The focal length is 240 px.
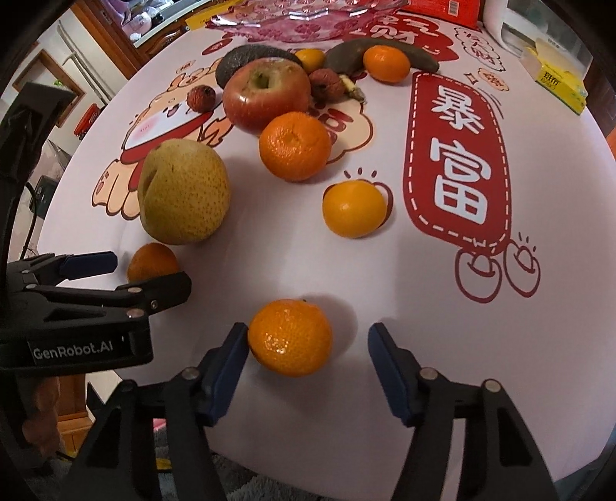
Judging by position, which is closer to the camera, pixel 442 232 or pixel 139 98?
pixel 442 232

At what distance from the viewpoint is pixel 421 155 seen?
14.5 cm

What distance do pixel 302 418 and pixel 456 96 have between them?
0.30 meters

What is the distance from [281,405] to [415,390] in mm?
87

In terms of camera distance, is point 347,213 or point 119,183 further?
point 119,183

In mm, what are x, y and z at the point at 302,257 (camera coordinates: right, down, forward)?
(-4, -5, 141)

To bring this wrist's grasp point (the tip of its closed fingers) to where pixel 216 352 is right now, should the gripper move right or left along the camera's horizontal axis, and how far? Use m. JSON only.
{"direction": "left", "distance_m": 0.040}

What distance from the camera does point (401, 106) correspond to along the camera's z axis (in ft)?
0.52

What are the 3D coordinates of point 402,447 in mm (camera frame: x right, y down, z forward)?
(58, 113, 105)

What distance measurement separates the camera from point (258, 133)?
0.484ft

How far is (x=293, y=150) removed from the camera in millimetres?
122

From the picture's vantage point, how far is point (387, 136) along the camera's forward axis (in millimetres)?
153

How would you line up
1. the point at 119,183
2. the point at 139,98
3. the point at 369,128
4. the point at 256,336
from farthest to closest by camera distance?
the point at 139,98
the point at 119,183
the point at 369,128
the point at 256,336

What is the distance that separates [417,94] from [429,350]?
217mm

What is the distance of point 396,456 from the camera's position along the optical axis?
0.341 feet

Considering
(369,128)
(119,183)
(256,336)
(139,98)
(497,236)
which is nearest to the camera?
(256,336)

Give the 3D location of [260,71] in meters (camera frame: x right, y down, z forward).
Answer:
(-0.033, -0.130, 0.116)

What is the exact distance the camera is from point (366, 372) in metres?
0.12

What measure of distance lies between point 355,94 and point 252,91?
9.3cm

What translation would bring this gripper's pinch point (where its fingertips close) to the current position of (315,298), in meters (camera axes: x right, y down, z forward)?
(0.003, -0.017, 0.005)

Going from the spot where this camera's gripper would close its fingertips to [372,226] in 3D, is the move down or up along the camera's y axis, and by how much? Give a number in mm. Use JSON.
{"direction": "up", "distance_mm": 57}

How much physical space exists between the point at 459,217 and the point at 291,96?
13.6 centimetres

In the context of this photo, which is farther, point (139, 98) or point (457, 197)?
point (139, 98)

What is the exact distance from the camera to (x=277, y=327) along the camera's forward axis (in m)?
0.10

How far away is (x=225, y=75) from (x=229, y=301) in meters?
0.20

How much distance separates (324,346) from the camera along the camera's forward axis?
99mm

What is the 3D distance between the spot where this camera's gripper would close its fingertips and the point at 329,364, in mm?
23
